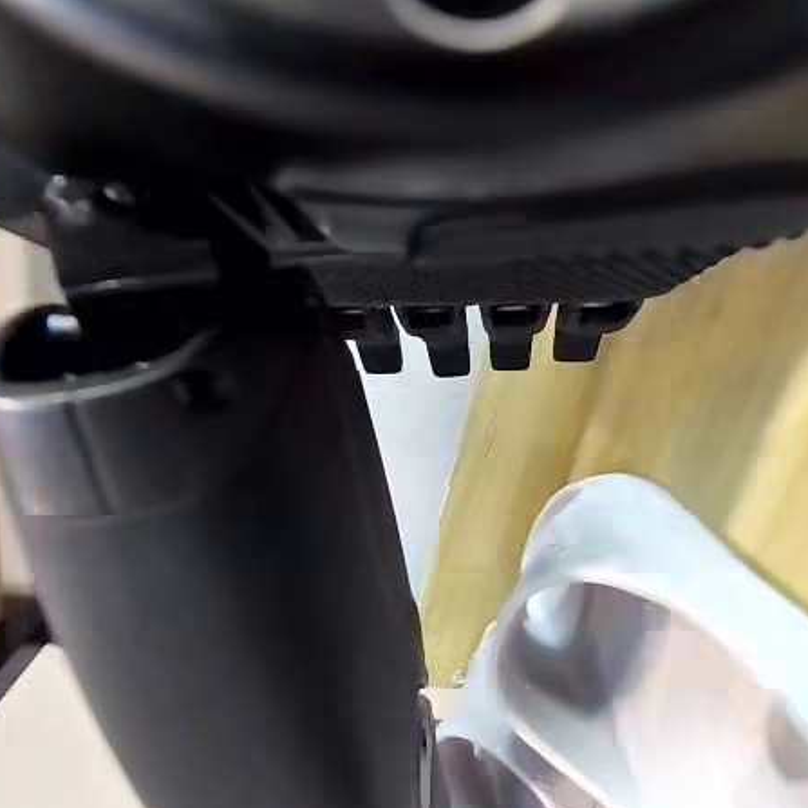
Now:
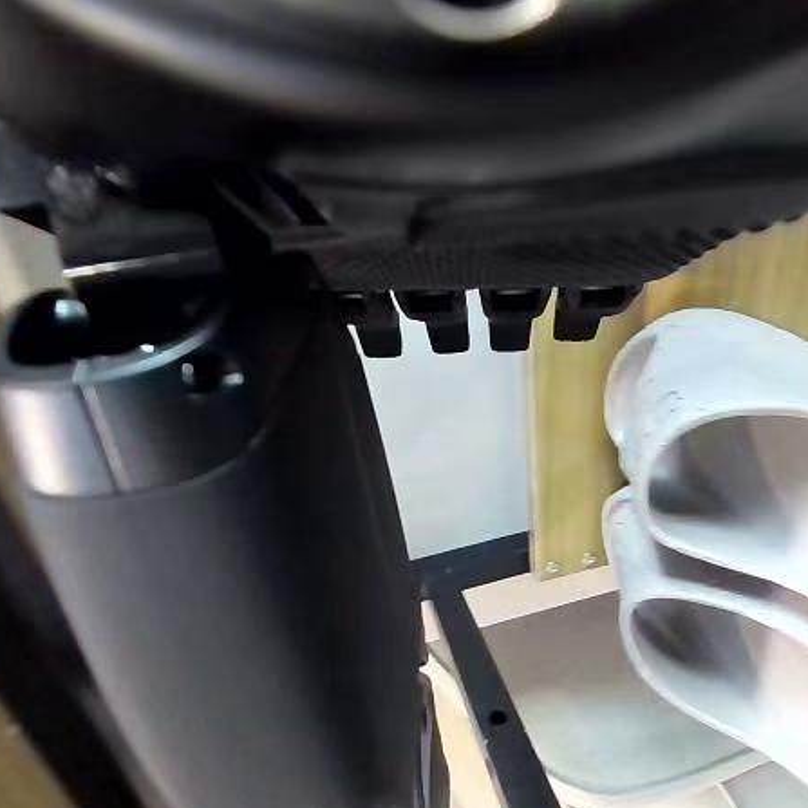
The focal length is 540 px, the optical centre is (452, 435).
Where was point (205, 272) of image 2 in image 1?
on the gripper
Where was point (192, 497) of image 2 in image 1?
on the gripper
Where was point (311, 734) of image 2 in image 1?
on the gripper
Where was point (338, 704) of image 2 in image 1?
on the gripper
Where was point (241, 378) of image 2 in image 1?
on the gripper
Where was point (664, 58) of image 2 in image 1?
on the gripper
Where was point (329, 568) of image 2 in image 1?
on the gripper
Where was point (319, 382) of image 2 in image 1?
on the gripper
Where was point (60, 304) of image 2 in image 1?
on the gripper
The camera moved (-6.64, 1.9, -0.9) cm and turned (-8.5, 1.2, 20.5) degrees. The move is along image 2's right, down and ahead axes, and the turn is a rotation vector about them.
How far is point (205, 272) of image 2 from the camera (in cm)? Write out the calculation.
In image 1: it moves with the camera, so can't triangulate
Depth by eye ≈ 5.0 cm
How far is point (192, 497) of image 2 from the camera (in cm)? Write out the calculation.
In image 1: it moves with the camera, so can't triangulate
Depth by eye ≈ 5.0 cm
